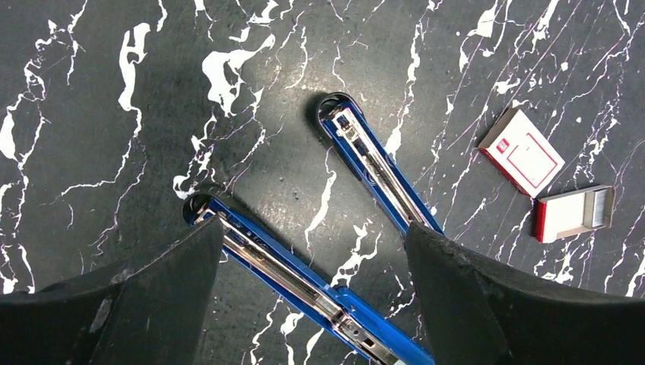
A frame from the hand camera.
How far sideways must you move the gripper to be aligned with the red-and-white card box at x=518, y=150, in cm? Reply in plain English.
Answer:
Estimate: 16.0 centimeters to the right.
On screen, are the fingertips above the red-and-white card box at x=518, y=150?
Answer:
No.
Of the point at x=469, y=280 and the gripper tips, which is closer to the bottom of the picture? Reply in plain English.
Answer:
The point at x=469, y=280 is closer to the bottom edge than the gripper tips.
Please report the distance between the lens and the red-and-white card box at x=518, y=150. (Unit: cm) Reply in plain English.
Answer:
Maybe 25.5 centimeters.
